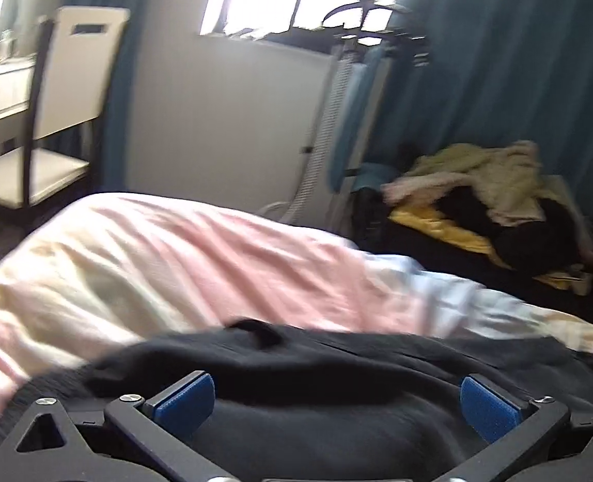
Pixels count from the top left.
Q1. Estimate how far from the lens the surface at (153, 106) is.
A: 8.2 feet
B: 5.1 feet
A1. B: 5.1 feet

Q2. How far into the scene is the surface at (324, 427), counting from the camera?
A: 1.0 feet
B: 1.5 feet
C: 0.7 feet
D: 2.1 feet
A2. C: 0.7 feet

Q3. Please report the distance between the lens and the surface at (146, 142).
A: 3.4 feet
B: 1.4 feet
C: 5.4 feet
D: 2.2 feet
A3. C: 5.4 feet

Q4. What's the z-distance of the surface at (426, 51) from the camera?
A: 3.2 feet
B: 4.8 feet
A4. A: 3.2 feet

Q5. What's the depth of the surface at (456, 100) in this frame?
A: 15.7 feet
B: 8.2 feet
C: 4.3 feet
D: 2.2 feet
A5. C: 4.3 feet

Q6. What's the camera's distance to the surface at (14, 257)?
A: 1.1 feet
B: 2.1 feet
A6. A: 1.1 feet

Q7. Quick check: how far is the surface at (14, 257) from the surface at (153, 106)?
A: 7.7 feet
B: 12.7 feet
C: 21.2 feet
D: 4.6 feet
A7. D: 4.6 feet

